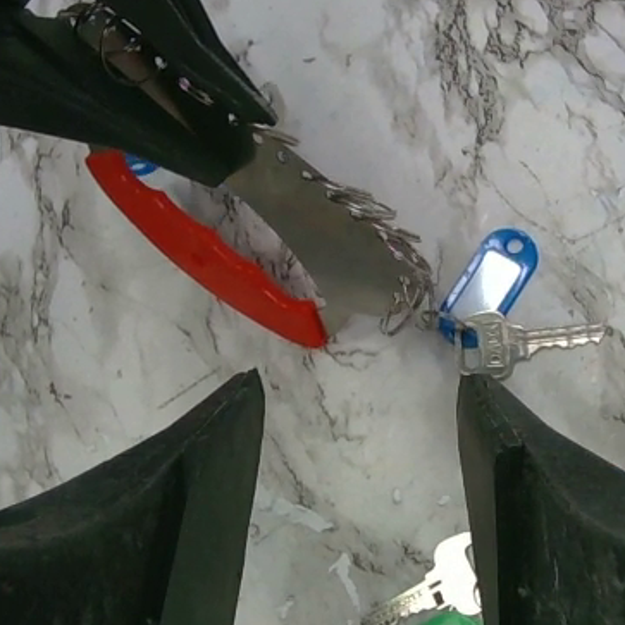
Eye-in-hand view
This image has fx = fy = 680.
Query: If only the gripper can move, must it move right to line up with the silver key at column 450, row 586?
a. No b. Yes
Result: b
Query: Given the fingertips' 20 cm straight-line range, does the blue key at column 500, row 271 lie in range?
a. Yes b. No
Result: a
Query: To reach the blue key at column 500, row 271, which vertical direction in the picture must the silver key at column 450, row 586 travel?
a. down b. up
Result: b
